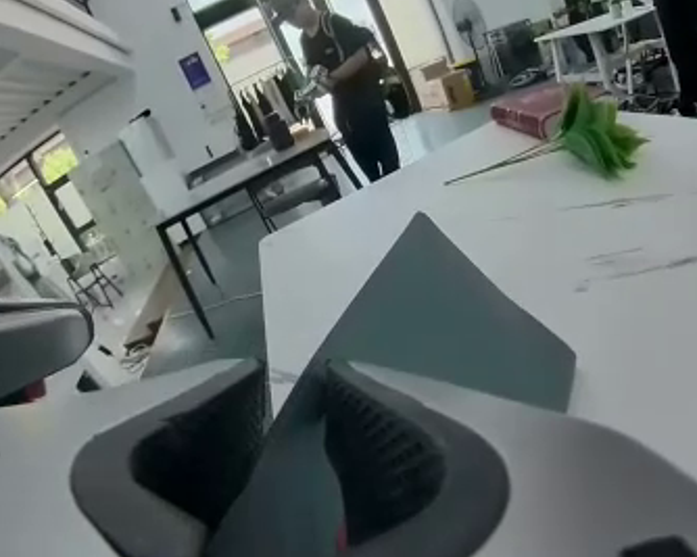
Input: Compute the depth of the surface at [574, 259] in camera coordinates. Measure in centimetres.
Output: The surface at [574, 259] sits about 28.6 cm away.
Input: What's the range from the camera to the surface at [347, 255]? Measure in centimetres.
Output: Looks like 47.0 cm.
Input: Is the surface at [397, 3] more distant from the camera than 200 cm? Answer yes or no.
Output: yes
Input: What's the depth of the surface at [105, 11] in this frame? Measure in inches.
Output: I'd estimate 93.0 in.
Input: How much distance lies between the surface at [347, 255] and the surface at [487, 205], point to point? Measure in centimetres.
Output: Roughly 21.1 cm in a straight line.
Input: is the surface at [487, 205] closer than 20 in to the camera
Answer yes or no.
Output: yes
